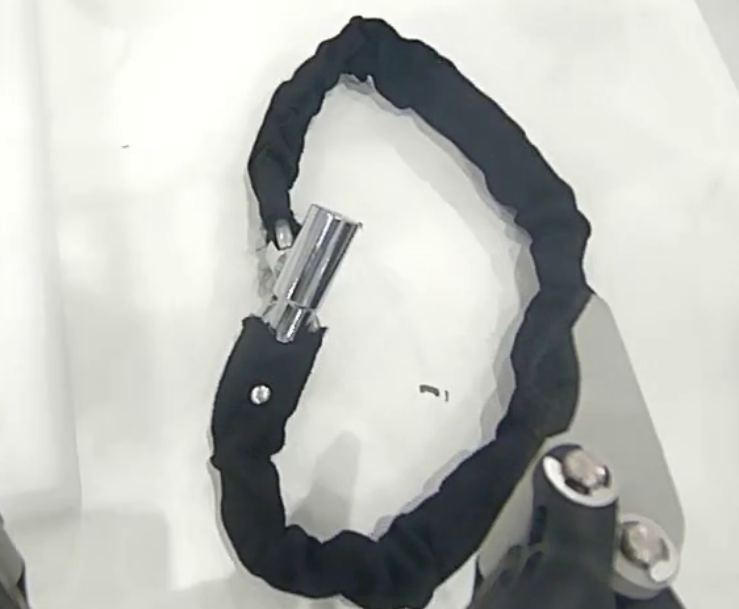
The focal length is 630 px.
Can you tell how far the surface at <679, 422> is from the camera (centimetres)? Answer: 28.9
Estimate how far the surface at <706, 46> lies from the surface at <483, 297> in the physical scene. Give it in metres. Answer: 0.237
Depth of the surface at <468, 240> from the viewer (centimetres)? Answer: 29.5
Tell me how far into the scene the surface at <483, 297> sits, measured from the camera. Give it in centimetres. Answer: 28.5
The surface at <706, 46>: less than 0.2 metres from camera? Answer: no
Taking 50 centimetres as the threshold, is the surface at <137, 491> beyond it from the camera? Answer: no
